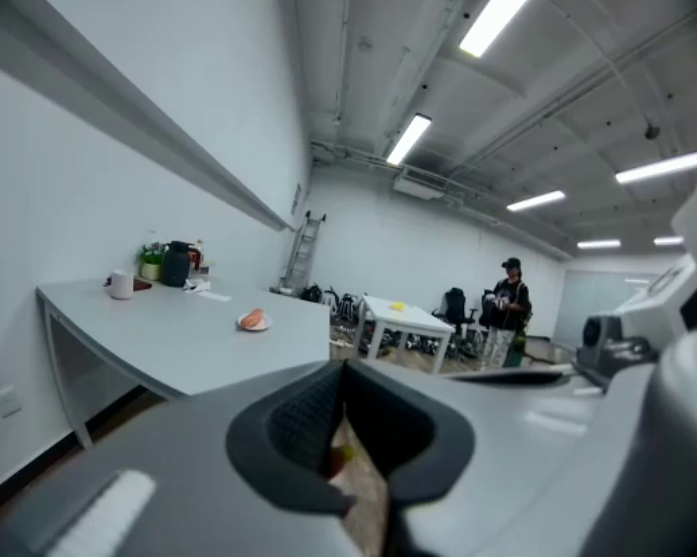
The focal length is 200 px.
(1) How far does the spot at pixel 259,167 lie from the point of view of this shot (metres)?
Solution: Its depth is about 1.500 metres.
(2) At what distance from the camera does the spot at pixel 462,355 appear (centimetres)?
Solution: 281.4 centimetres or so.
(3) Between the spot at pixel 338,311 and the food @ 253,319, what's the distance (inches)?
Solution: Best guess: 115.6 inches.
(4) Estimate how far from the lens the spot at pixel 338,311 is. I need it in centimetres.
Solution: About 356.8 centimetres from the camera.
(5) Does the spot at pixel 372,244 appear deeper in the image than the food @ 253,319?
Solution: Yes
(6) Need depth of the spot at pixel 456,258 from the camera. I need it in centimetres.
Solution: 419.3 centimetres, roughly.
